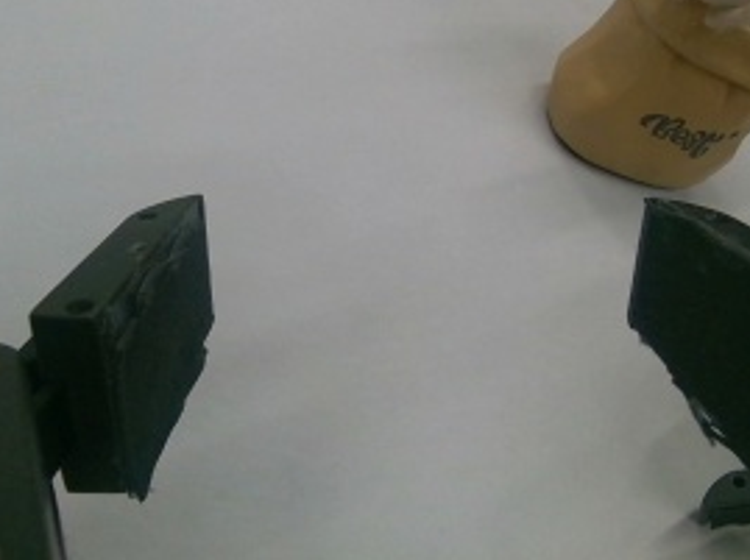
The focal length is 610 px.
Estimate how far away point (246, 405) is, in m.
0.152
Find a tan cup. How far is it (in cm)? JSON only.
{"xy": [670, 84], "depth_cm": 22.9}
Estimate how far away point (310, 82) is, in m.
0.239
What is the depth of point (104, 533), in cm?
12.5
